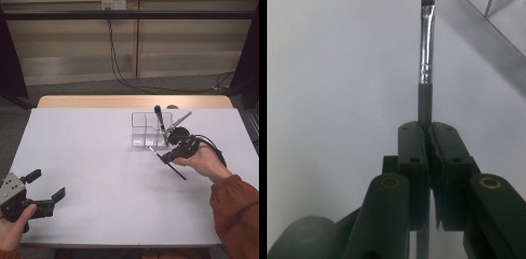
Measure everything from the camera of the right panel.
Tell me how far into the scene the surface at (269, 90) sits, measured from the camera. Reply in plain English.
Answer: About 18.0 cm from the camera.
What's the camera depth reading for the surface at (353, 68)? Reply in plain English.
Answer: The surface at (353, 68) sits about 17.4 cm away.
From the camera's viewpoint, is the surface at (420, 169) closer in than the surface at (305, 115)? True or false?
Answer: true
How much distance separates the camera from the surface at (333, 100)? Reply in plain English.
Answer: Estimated at 17.2 cm.
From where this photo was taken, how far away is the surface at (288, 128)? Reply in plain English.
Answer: I'd estimate 17.3 cm.
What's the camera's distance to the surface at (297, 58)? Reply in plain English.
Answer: Close to 18.1 cm.
